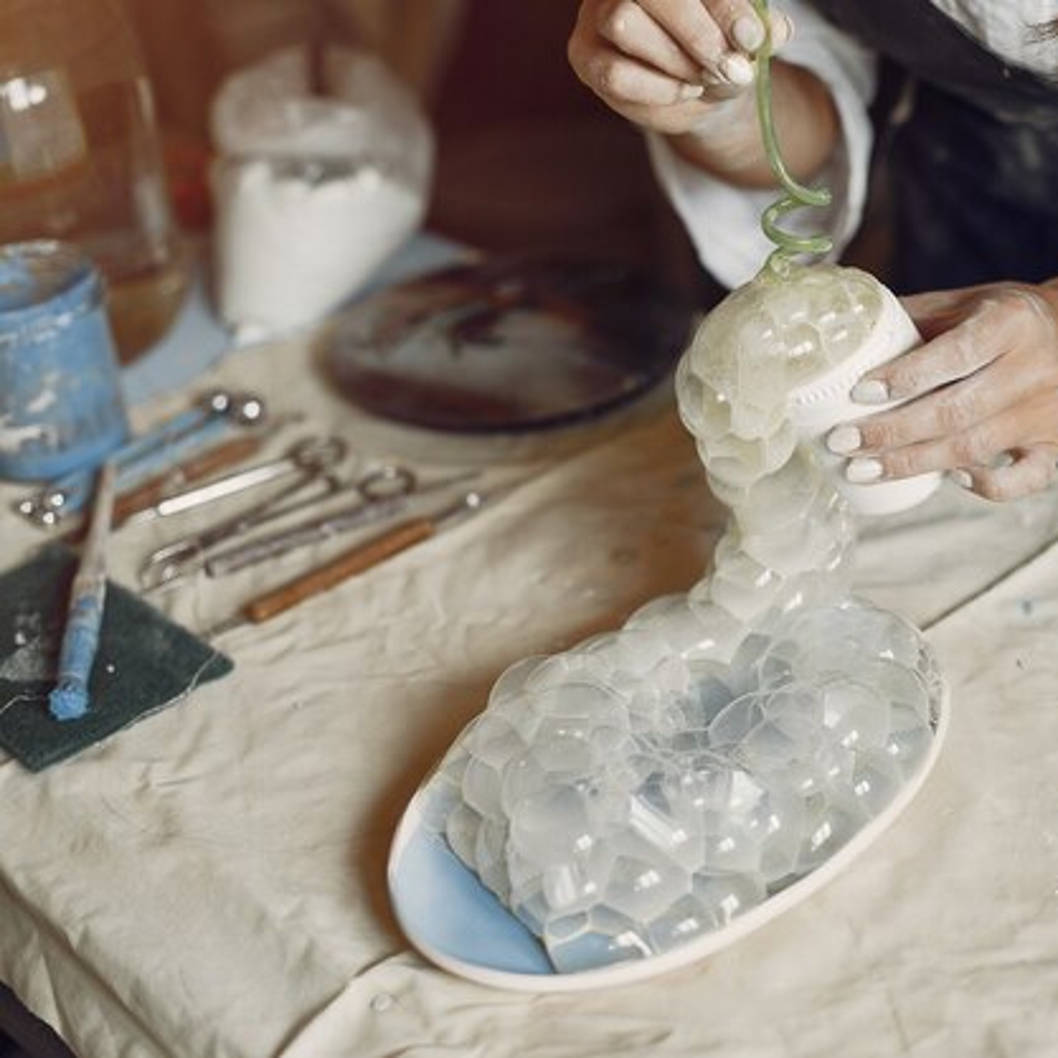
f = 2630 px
Q1. What's the extra depth of the pottery tool at <348, 564> beyond the surface at <810, 780>?
(1) 12 centimeters
(2) 23 centimeters
A1. (2) 23 centimeters

Q2. How much deeper does the blue painted tool at <84, 607> sit in the image than the white ceramic tray at <518, 952>?
(1) 21 centimeters
(2) 37 centimeters
A2. (1) 21 centimeters

Q3. From the camera's viewpoint, is the surface at <333, 493> closer in than the surface at <825, 336>?
(1) No
(2) Yes
A3. (1) No

Q4. how far away is the surface at <1046, 625> from the camera in this shot
(1) 135 centimeters
(2) 69 centimeters
(3) 263 centimeters
(4) 35 centimeters
A4. (1) 135 centimeters

